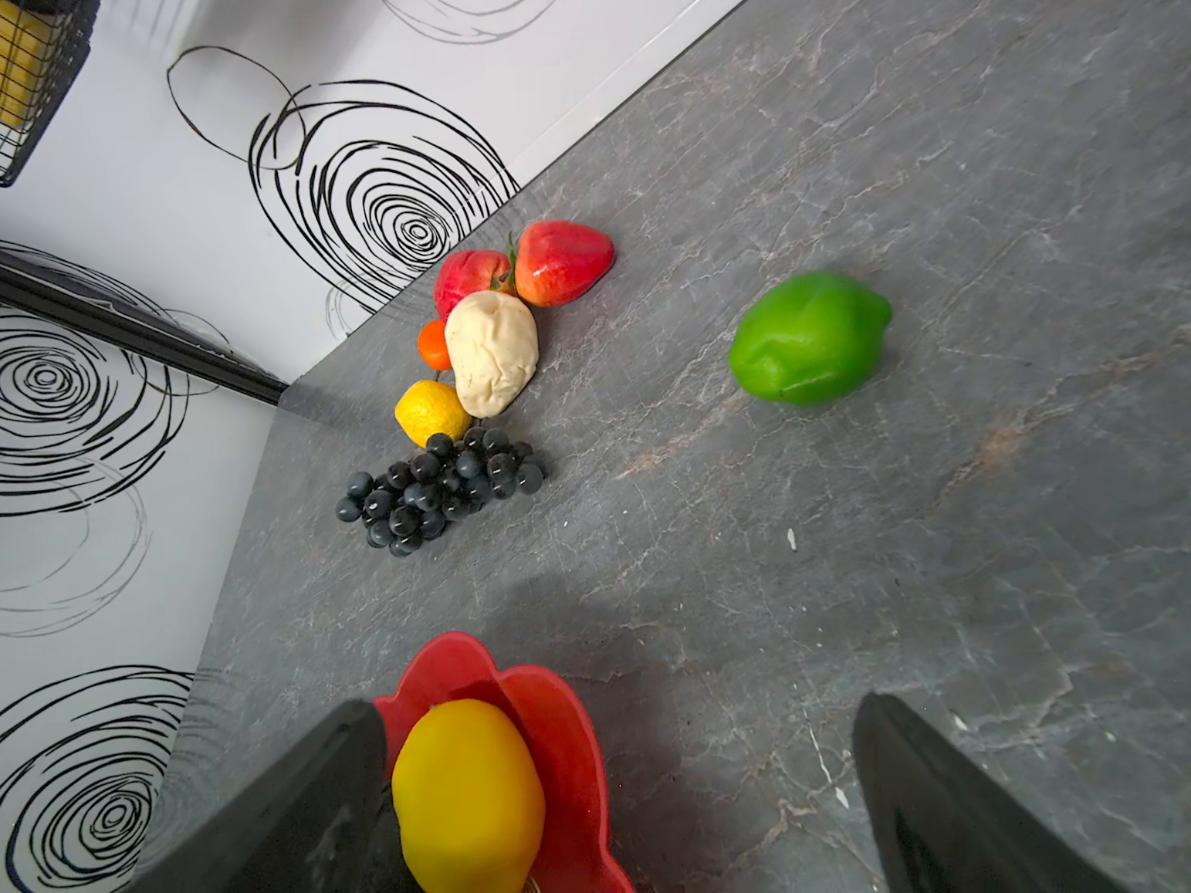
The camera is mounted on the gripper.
Operator: From the camera's view, which side of the dark green-capped fruit at (806, 347) should you push, right or left, to slide it away from the yellow lemon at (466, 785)?
(A) right (B) left
Robot: (B)
Operator: If a robot misplaced the dark green-capped fruit at (806, 347) onto the yellow lemon's location, which direction in the image fixes it, left or right?
(A) right (B) left
Robot: (A)
